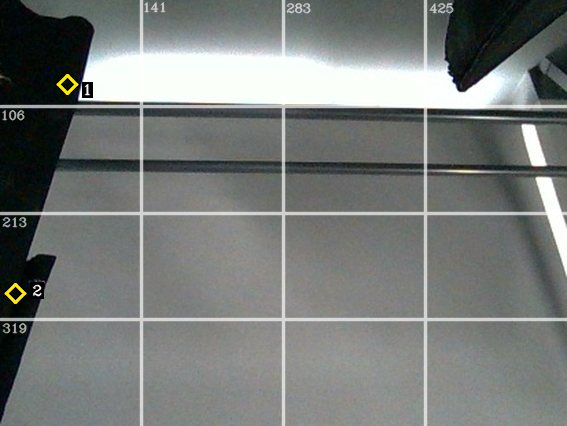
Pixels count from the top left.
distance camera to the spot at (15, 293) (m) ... 0.673
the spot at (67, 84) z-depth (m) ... 0.790
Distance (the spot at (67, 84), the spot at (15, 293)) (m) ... 0.310
